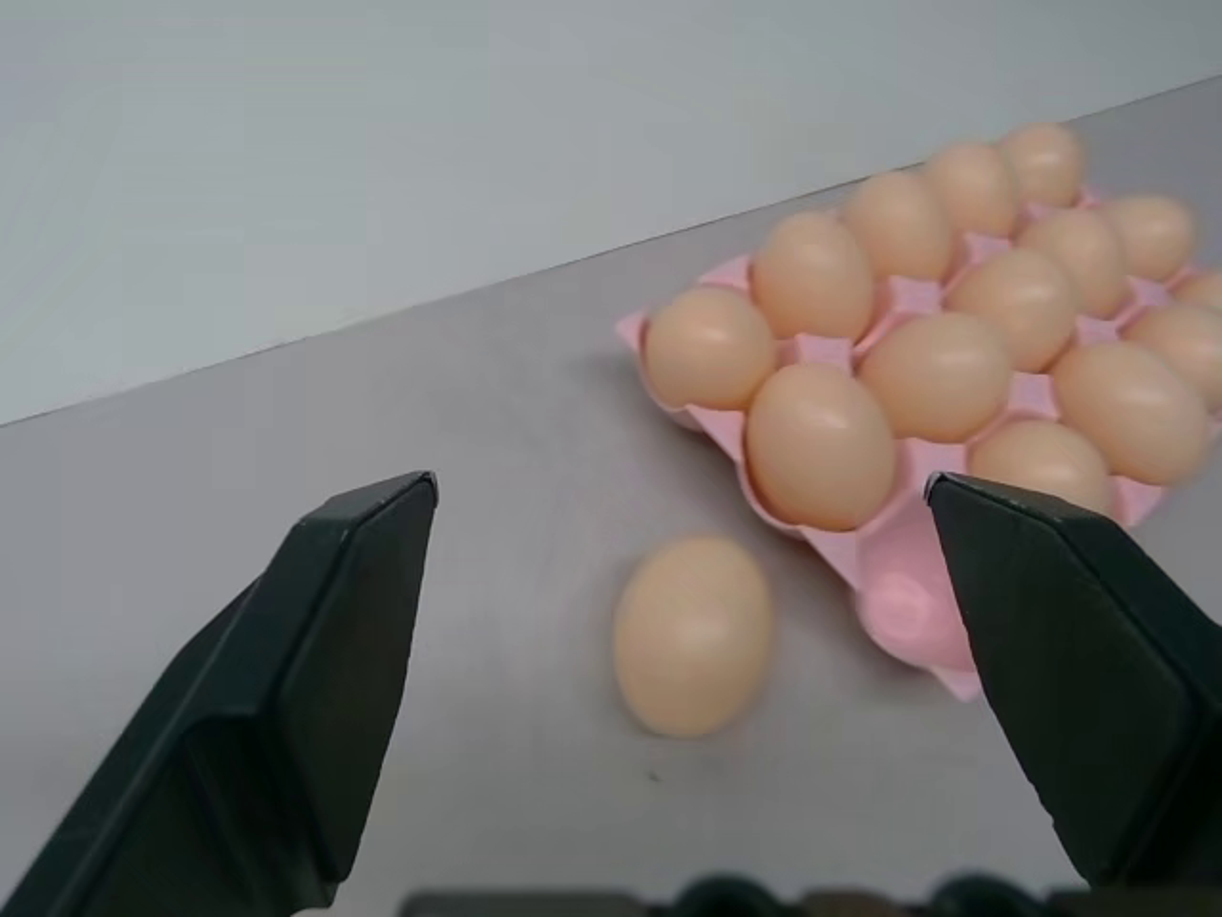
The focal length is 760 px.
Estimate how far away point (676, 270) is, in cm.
27.4
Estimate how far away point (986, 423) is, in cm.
20.9
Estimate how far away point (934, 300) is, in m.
0.234
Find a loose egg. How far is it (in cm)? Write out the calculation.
Pixel: (692, 635)
Edges: (694, 537), (694, 736)
Size in pixels = 736 - 537 = 199 px
Actual size ≈ 4.6 cm
Depth = focal length × actual size / size in pixels = 760 × 4.6 / 199 = 17.6 cm
